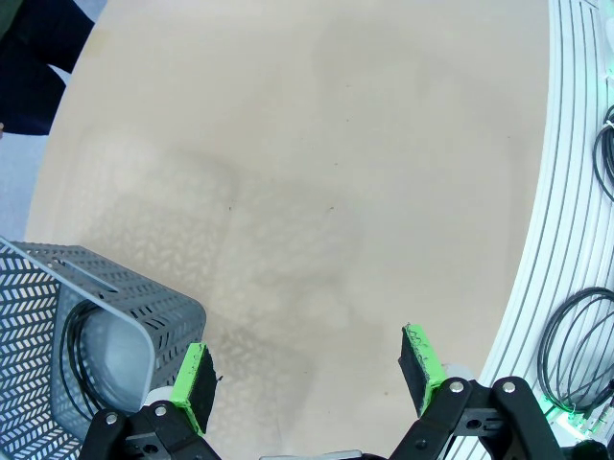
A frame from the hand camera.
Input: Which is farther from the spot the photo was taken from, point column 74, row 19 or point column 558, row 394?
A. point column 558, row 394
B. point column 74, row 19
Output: B
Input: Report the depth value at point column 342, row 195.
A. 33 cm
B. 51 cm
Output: A
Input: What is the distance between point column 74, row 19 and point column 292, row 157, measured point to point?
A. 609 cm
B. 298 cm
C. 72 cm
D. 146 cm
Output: C
